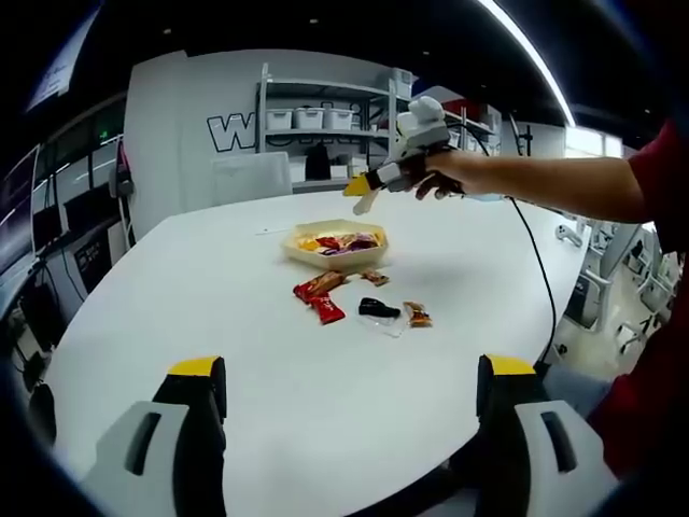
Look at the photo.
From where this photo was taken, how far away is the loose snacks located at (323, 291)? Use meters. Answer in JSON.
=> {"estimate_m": 0.31}
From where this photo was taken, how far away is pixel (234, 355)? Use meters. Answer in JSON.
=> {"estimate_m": 0.20}
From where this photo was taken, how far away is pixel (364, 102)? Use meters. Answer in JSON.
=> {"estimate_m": 2.58}
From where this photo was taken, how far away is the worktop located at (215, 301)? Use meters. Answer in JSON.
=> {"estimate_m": 0.29}
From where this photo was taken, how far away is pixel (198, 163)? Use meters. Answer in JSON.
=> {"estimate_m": 1.96}
